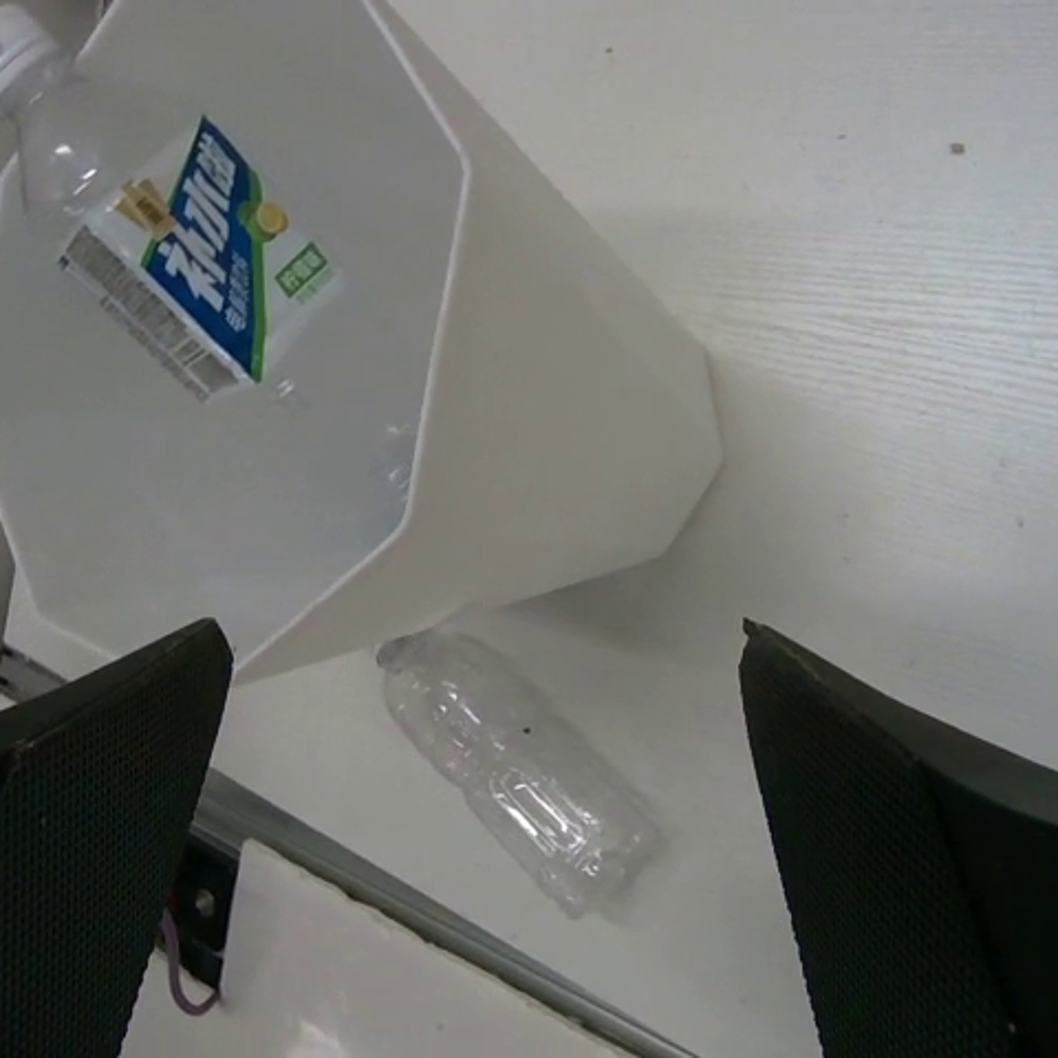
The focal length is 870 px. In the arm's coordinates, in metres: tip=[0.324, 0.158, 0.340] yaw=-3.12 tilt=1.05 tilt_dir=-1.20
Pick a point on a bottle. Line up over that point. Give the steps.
Bottle: pixel (481, 721)
Where the gripper would land: (844, 615)
Gap right in the picture ~ -0.207 m
Gap up in the picture ~ -0.067 m
Picture right, in the arm's axes = (cos(yaw), sin(yaw)) = (cos(-3.12), sin(-3.12)) = (-1.000, -0.022)
Picture up, in the arm's axes = (-sin(yaw), cos(yaw)) = (0.022, -1.000)
Move = gap right * picture right + gap up * picture up = -0.207 * (-1.000, -0.022) + (-0.067) * (0.022, -1.000) = (0.206, 0.072) m
Target = tip + move = (0.324, 0.158) + (0.206, 0.072) = (0.530, 0.230) m
Distance to move = sqrt(0.206**2 + 0.072**2) = 0.218 m
Lined up already (within 0.02 m)? 0.218 >= 0.02, so no
